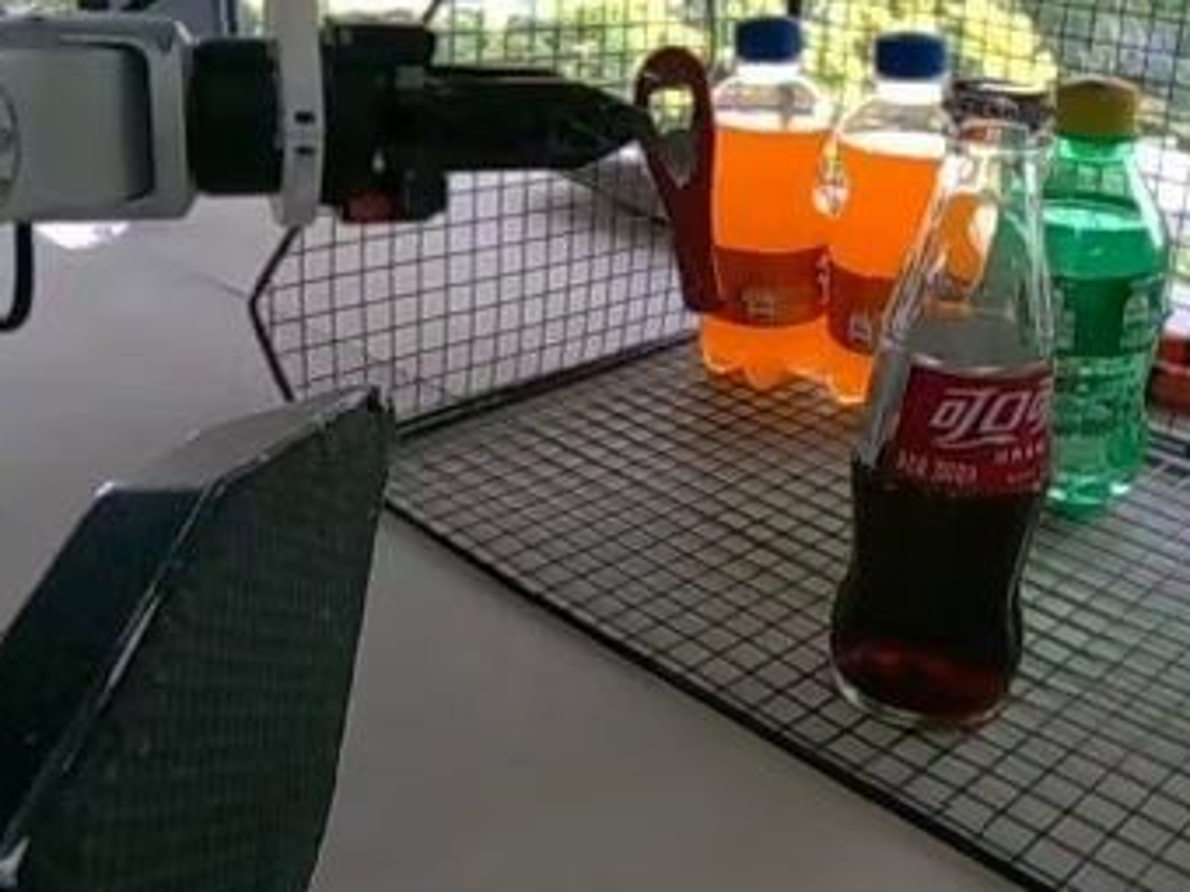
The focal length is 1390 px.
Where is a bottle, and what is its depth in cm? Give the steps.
Position in the image: (1104, 229)
Edges: (1102, 78), (1112, 494)
Span in the image = sqrt((1112 - 1102)**2 + (494 - 78)**2) = 416 px
Actual span ~ 15.3 cm
Distance = focal length * actual span / span in the image = 1390 * 15.3 / 416 = 51.1 cm
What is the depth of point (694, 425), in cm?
57.5
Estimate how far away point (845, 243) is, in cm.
56.1
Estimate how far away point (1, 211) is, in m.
0.391
